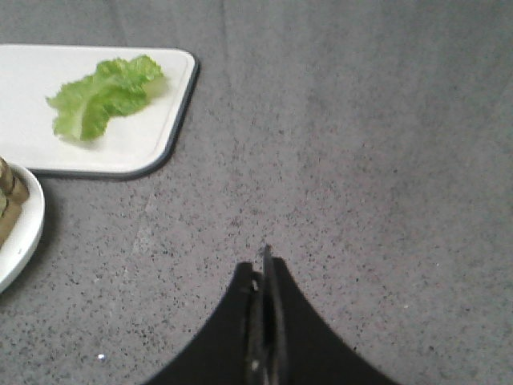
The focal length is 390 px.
In image coordinates where x increases rightward, what sign, positive or negative, does the horizontal displacement from the thick bread seen at (x=13, y=208) to the lettuce seen at (x=111, y=92) have?
Answer:
Positive.
If the picture were mirrored horizontally, on which side of the thick bread seen at (x=13, y=208) would the lettuce seen at (x=111, y=92) show up, right or left?
Answer:
Left.
